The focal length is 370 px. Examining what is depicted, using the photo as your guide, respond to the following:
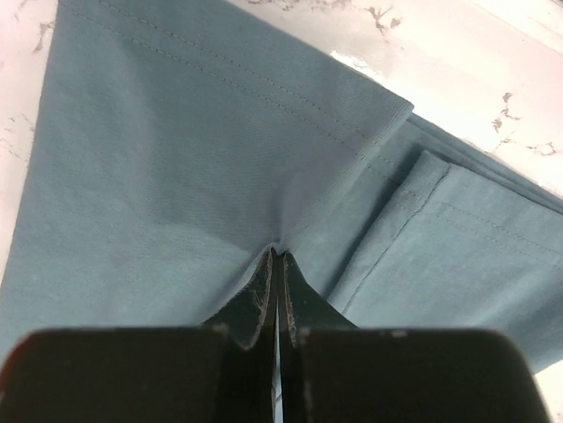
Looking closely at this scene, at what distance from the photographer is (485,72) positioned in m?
0.13

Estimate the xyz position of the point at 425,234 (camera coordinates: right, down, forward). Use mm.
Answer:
(62, 10, 156)

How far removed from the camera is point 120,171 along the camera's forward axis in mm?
148

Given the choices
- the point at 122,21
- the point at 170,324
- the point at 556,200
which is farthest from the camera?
the point at 170,324

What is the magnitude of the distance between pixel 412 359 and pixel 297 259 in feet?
0.43

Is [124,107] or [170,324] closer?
[124,107]

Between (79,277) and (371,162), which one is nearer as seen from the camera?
(371,162)

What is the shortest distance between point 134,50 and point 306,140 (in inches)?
2.74

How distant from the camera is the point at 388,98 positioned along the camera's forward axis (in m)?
0.13

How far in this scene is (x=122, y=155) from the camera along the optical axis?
0.14 metres

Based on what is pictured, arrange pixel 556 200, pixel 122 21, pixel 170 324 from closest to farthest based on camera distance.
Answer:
pixel 122 21 < pixel 556 200 < pixel 170 324

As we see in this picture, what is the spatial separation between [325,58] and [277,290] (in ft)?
0.26

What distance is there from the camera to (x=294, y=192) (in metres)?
0.15

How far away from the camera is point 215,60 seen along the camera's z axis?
130mm

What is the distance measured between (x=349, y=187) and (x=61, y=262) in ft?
0.44

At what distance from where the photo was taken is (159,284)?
17.3 centimetres

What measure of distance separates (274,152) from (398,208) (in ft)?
0.18

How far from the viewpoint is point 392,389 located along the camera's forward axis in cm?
3.0

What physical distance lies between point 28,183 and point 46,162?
0.041 ft

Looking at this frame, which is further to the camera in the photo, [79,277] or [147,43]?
[79,277]

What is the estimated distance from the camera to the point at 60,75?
131 mm

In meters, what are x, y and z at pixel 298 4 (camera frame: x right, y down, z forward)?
(0.006, -0.070, 0.122)

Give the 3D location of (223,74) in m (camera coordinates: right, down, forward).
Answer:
(-0.021, -0.050, 0.132)
